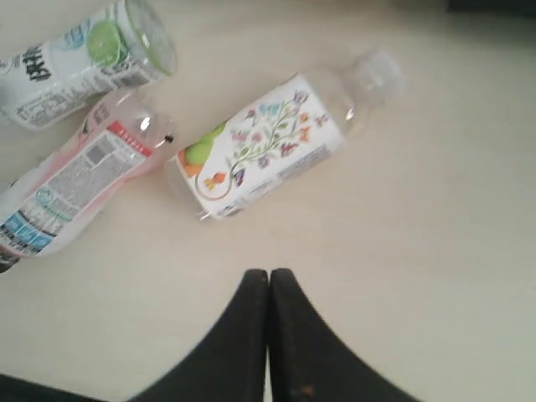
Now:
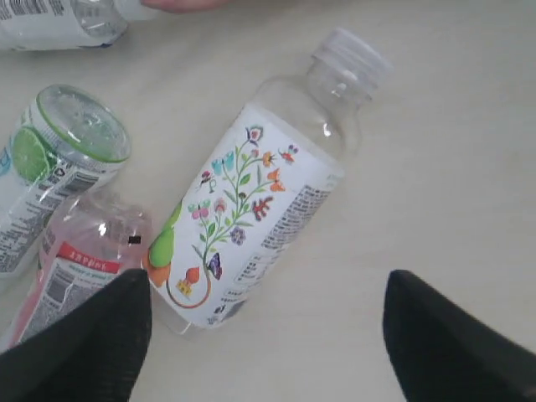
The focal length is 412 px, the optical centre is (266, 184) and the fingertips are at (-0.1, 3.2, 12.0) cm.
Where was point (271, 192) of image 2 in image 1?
[298, 141]
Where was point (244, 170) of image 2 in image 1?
[284, 119]
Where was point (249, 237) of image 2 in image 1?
[271, 166]
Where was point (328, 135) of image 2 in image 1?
[349, 117]
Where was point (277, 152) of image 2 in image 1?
[313, 116]
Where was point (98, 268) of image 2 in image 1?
[137, 149]
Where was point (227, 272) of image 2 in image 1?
[246, 184]
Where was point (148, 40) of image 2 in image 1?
out of view
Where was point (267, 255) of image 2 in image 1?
[275, 183]
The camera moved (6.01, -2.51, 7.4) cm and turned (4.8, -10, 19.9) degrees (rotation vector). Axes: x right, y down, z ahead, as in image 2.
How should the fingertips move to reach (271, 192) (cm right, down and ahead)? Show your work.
In image 1: (298, 141)
Lens distortion: small
Corrected for the turn = (298, 141) rotated by (-4.8, 10, -19.9) degrees = (359, 153)
Parallax in x = 359 - 271 = 88 px
Pixels from centre = 359 - 266 = 93 px
Depth = (focal length × move right - pixels from centre × move ahead) / parallax = (412 × 6.01 - 93 × 7.4) / 88 = (2476.12 - 688.2) / 88 = 1787.92 / 88 = 20.3 cm
Right of the camera = (x - centre x) × depth / focal length = (271 - 266) × 20.3 / 412 = 0.2 cm
Down from the camera = (y - centre y) × depth / focal length = (192 - 184) × 20.3 / 412 = 0.4 cm
Offset = (right, down, depth) - fingertips = (0.2, 0.4, 20.3) - (-0.1, 3.2, 12.0) = (0.3, -2.8, 8.3) cm
Would closing now pinch that exact spot? no
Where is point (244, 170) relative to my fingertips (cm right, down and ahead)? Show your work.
In image 1: (284, 119)
Lens distortion: small
Corrected for the turn = (284, 119) rotated by (-4.8, 10, -19.9) degrees = (338, 138)
Parallax in x = 338 - 244 = 94 px
Pixels from centre = 338 - 266 = 72 px
Depth = (focal length × move right - pixels from centre × move ahead) / parallax = (412 × 6.01 - 72 × 7.4) / 94 = (2476.12 - 532.8) / 94 = 1943.32 / 94 = 20.7 cm
Right of the camera = (x - centre x) × depth / focal length = (244 - 266) × 20.7 / 412 = -1.1 cm
Down from the camera = (y - centre y) × depth / focal length = (170 - 184) × 20.7 / 412 = -0.7 cm
Offset = (right, down, depth) - fingertips = (-1.1, -0.7, 20.7) - (-0.1, 3.2, 12.0) = (-1.0, -3.9, 8.7) cm
Would closing now pinch that exact spot? no
